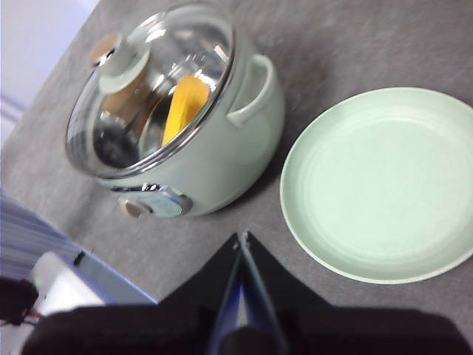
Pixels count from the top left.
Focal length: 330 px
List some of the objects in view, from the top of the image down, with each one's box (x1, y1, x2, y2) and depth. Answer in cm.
light green electric pot: [66, 2, 285, 217]; 33.4 cm
glass pot lid: [66, 3, 234, 179]; 48.4 cm
yellow object: [162, 75, 209, 146]; 42.2 cm
light green plate: [280, 87, 473, 284]; 33.5 cm

